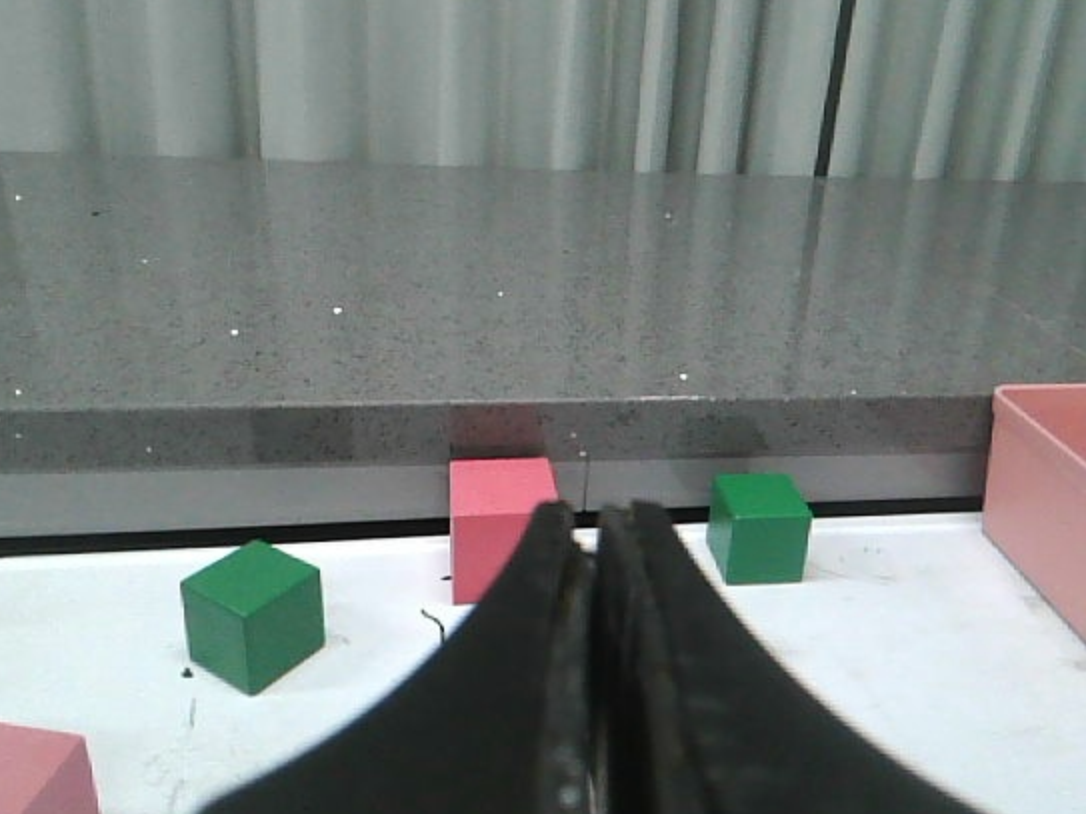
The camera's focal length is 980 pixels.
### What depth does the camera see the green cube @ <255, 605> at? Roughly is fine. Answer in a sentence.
Measured from the camera, the green cube @ <255, 605> is 47 cm away.

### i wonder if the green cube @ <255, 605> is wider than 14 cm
no

